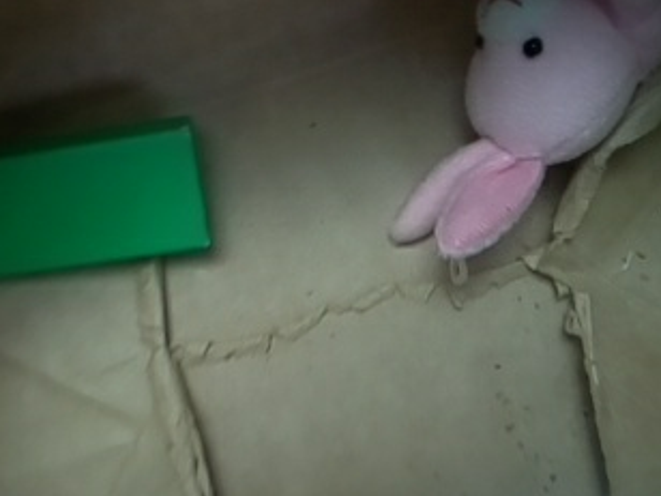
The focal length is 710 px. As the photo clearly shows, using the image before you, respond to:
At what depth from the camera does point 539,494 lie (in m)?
0.196

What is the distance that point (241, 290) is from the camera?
207 mm

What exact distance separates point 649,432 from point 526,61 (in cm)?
10.6

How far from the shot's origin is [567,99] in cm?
17.0

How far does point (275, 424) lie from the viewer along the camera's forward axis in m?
0.201

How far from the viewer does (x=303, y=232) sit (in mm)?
209

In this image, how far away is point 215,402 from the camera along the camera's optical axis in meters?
0.202

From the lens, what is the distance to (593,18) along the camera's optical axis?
0.543ft

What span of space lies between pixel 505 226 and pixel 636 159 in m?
0.061

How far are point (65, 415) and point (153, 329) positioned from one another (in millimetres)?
37

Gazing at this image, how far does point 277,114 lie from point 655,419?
13.6 centimetres

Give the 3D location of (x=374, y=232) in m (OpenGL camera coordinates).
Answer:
(0.013, 0.004, -0.209)

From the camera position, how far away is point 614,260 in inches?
8.18

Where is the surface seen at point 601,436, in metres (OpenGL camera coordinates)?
(0.075, -0.051, -0.199)

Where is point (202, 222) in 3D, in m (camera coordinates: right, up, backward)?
(-0.035, 0.008, -0.197)

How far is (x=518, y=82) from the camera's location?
172mm

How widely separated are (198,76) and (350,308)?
7.8cm

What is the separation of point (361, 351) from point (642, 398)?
0.078 m
